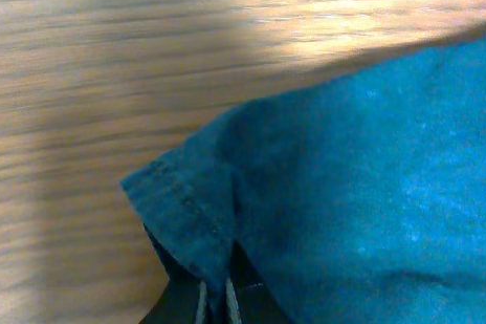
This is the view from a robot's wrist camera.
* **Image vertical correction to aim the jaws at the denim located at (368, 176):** up
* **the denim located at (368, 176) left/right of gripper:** right
